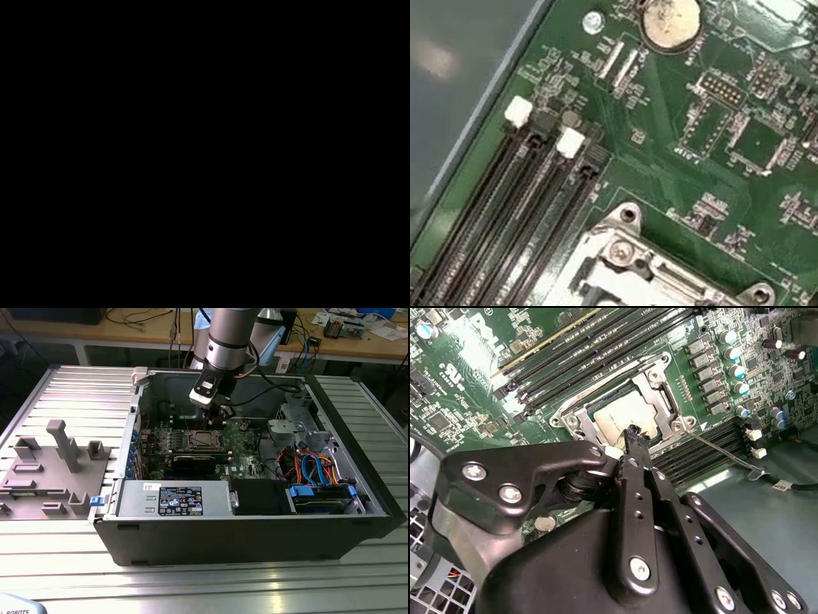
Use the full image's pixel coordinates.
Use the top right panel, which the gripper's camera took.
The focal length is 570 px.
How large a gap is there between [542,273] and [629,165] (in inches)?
1.99

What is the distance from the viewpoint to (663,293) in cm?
19.7

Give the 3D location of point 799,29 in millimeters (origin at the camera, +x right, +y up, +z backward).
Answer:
(65, 43, -201)

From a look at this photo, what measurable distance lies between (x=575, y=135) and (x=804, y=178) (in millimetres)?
82

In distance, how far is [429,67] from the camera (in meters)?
0.153

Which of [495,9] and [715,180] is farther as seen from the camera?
[715,180]

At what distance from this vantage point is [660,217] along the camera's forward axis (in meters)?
0.205

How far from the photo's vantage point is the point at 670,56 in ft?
0.671

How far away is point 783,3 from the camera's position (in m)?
0.202

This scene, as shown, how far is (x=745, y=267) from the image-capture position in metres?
0.202

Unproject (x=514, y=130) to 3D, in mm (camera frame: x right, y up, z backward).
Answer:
(-34, 8, -196)

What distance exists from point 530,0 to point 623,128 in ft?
0.178

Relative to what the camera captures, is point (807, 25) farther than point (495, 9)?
Yes

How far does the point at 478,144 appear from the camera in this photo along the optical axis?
210 millimetres

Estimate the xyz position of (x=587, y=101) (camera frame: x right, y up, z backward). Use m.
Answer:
(-0.010, 0.018, -0.207)

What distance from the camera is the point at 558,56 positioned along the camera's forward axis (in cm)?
20.8

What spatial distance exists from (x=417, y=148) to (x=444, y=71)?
2.7 centimetres

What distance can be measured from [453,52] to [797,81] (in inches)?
4.57

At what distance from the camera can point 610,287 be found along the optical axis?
19.8 cm

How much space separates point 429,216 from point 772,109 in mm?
132

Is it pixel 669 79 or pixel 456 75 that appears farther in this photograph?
pixel 669 79
